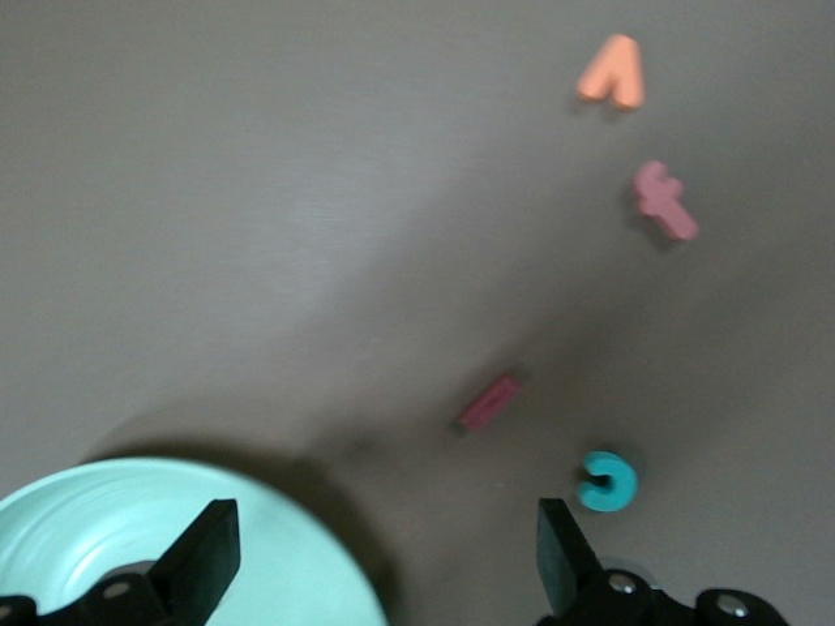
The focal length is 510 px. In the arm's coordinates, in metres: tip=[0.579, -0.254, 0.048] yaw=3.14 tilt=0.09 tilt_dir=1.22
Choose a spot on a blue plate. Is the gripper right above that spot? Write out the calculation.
Blue plate: pixel (94, 518)
Where the gripper would land: (401, 440)
Offset right in the image ≈ -0.135 m
Offset up in the image ≈ -0.031 m
Image right, in the arm's axes = (cos(yaw), sin(yaw)) = (cos(3.14), sin(3.14)) = (-1.000, 0.002)
Image up, in the arm's axes = (-sin(yaw), cos(yaw)) = (-0.002, -1.000)
Move = offset right · image right + offset up · image up = -0.135 · (-1.000, 0.002) + (-0.031) · (-0.002, -1.000) = (0.135, 0.031) m
Target = tip + move = (0.579, -0.254) + (0.135, 0.031) = (0.714, -0.223) m
Distance to move = √(0.135² + 0.031²) = 0.139 m
Lined up (within 0.02 m)? 0.139 ≥ 0.02, so no
